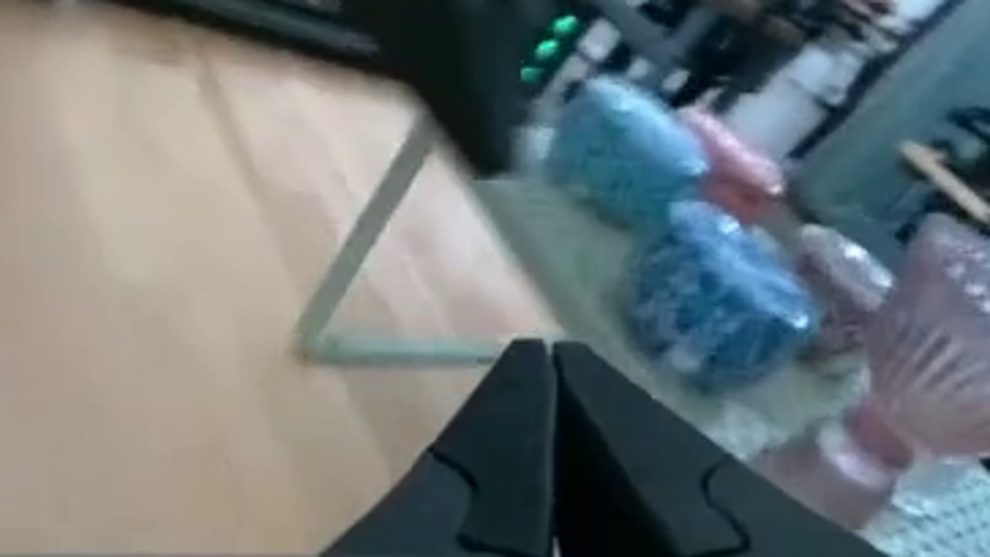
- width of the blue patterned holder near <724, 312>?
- Somewhere near 6.1 centimetres.
